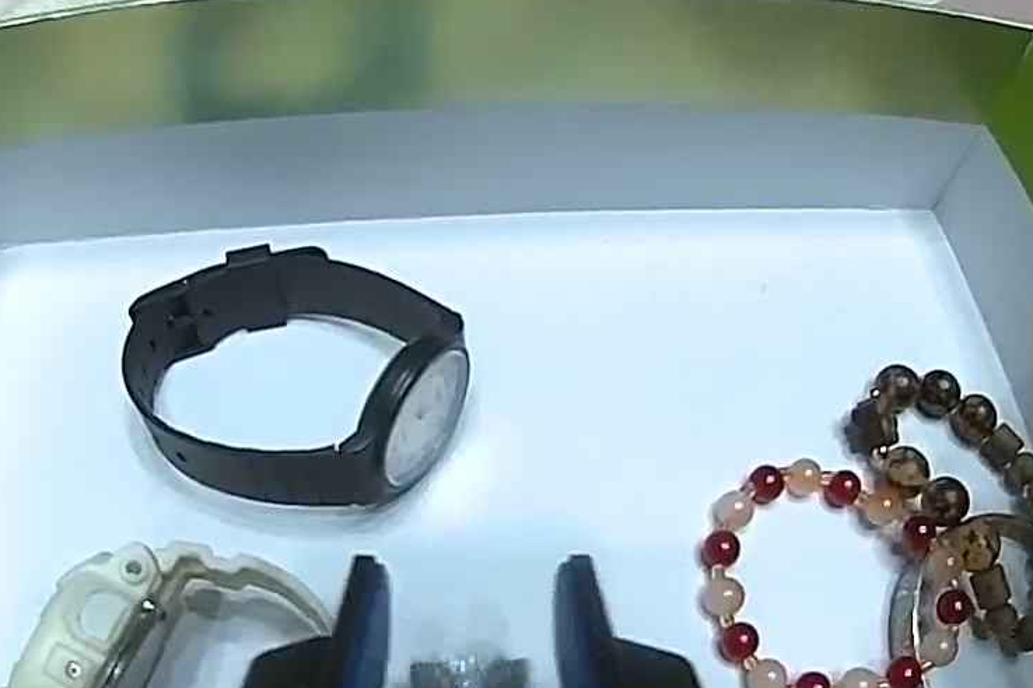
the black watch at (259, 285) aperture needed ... 2.9 in.
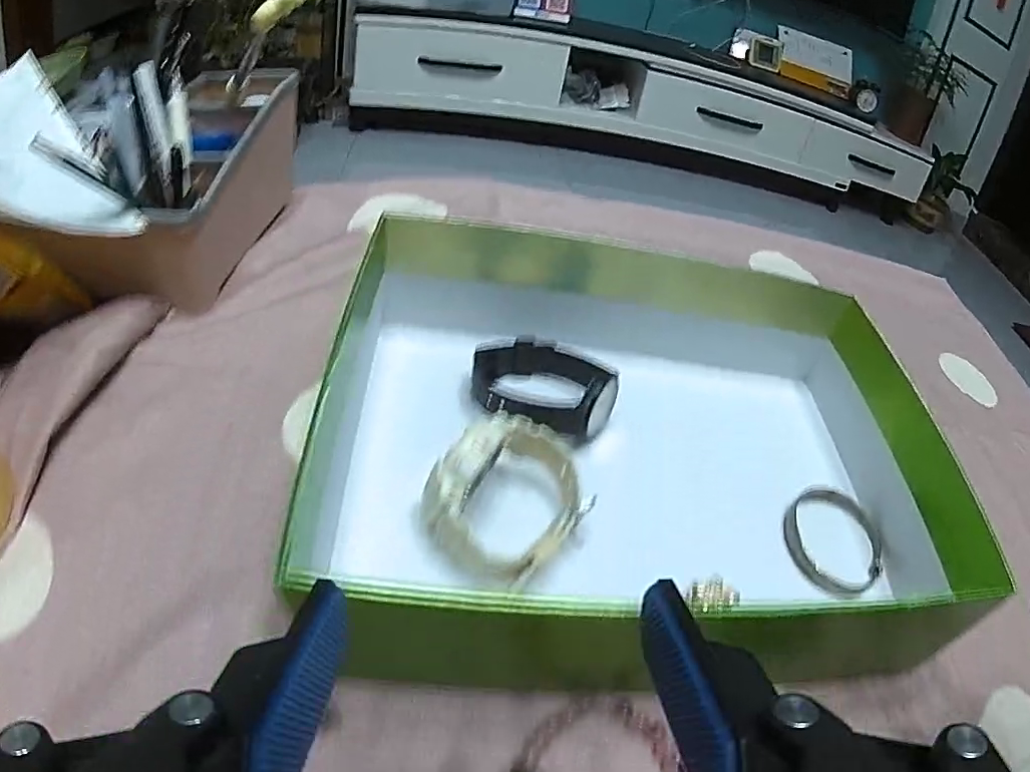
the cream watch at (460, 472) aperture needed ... 2.3 in.
